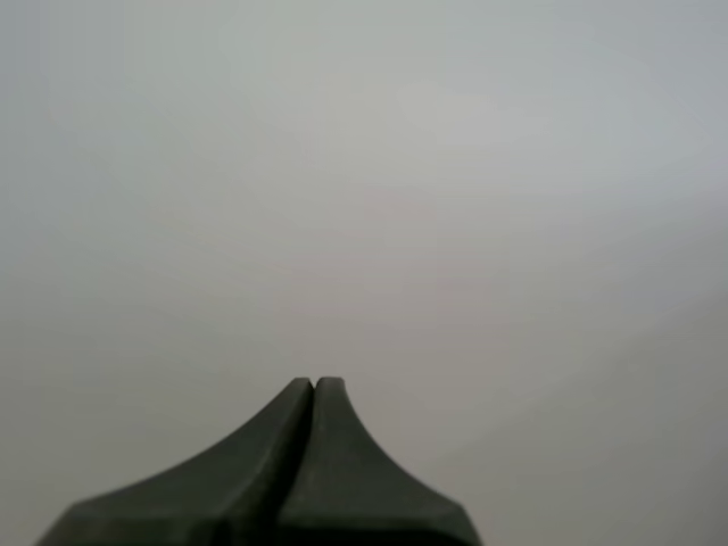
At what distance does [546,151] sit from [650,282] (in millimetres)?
138

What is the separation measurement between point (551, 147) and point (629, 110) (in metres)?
0.070

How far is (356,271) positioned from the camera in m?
0.350

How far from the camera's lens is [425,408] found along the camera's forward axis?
1.177 ft

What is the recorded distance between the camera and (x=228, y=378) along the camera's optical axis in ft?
1.156

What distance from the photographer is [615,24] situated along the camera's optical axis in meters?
0.336

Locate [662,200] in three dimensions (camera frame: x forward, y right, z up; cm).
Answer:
(35.4, 24.0, 6.2)

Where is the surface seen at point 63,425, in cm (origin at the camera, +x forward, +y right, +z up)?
(34.9, -24.3, -11.9)

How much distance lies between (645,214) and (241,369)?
34.9cm

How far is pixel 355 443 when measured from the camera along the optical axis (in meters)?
0.077

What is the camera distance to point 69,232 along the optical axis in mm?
339

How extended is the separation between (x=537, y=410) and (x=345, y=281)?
0.190 m

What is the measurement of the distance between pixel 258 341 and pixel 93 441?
15.6 cm

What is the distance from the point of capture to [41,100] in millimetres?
327

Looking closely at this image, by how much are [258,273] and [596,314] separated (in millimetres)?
275

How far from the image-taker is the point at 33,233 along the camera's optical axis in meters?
0.338

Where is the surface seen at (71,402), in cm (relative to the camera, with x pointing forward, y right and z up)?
(34.8, -23.6, -10.0)

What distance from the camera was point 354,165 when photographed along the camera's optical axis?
340 millimetres
